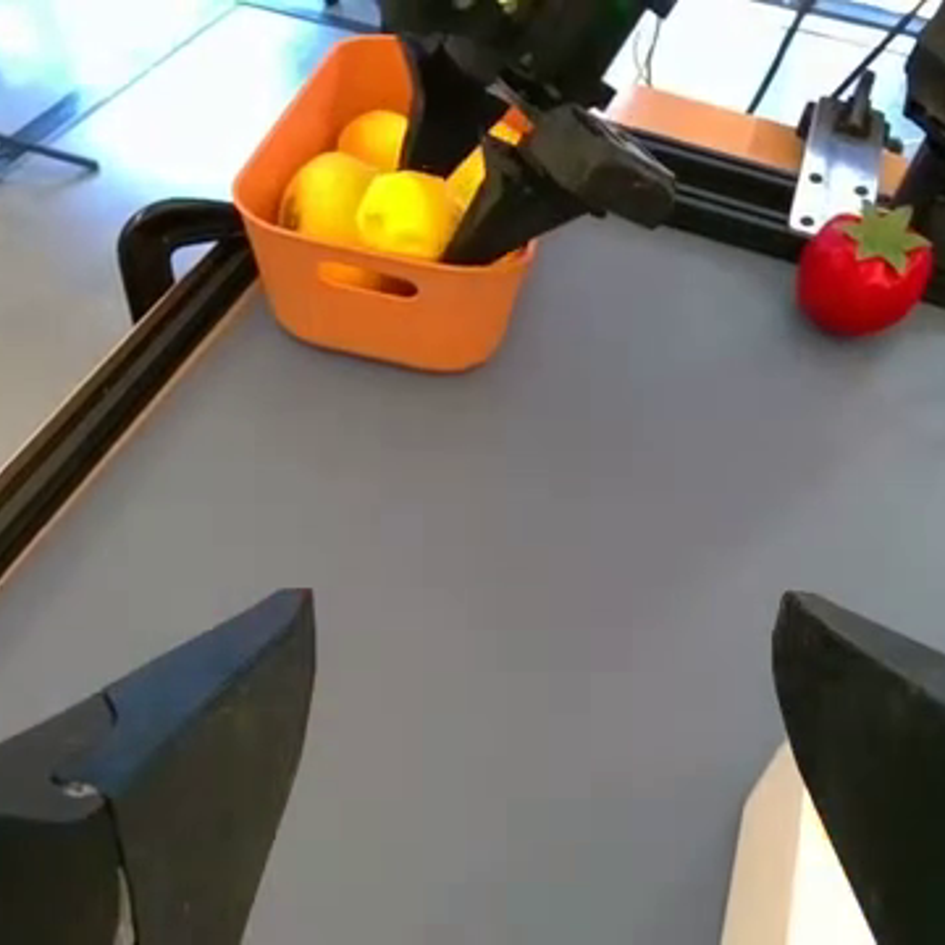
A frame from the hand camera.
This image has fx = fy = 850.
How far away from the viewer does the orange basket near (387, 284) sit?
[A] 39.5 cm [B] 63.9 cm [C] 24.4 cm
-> A
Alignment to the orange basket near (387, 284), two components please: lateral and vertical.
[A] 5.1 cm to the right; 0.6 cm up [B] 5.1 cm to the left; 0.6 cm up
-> B
